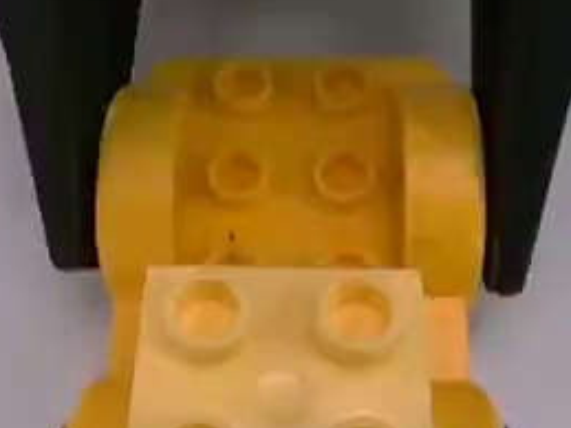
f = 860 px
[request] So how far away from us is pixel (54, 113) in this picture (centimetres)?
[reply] About 12.0 cm.
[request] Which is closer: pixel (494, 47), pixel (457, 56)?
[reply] That would be pixel (494, 47).
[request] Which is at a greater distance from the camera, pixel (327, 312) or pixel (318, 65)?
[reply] My answer is pixel (318, 65).
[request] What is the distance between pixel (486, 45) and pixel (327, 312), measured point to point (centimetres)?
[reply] Estimated: 6.1 cm.
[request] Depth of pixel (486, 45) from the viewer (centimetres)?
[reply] About 13.5 cm from the camera.
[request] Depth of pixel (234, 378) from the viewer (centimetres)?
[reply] About 9.4 cm.
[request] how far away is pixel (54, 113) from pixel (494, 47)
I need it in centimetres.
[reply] Around 6.7 cm, point to point.
